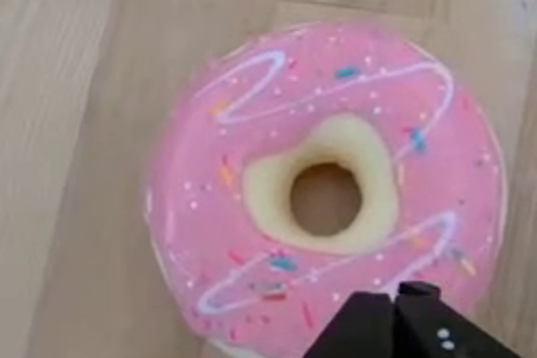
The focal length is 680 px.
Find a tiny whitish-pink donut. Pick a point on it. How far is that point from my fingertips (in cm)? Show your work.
Where the fingertips would meet: at (388, 307), depth: about 10.9 cm
Tiny whitish-pink donut: at (263, 290), depth: about 14.2 cm
Forward = object depth - fingertip depth = 14.2 - 10.9 = 3.3 cm
Right of the fingertips: about -2.3 cm
Down from the fingertips: about 0.2 cm
Total distance = sqrt(forward^2 + right^2 + down^2) = sqrt(3.3^2 + (-2.3)^2 + 0.2^2) = 4.0 cm
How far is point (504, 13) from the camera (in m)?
0.173
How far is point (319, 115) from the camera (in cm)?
14.9
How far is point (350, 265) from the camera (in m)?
0.141
